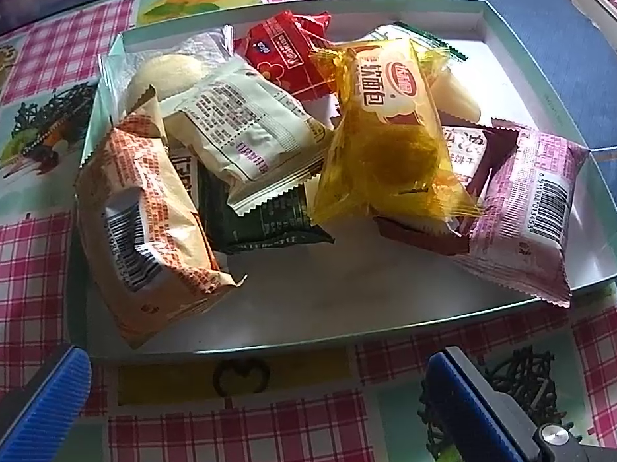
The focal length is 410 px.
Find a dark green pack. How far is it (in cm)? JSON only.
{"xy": [274, 218], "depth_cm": 18.2}
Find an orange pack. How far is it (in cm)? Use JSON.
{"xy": [148, 238], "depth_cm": 14.3}
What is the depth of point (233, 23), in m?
0.267
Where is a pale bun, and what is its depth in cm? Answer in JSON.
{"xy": [161, 72], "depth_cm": 21.5}
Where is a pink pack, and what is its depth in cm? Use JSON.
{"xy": [525, 212], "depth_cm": 15.5}
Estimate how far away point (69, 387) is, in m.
0.093
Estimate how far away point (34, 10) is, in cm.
34.8
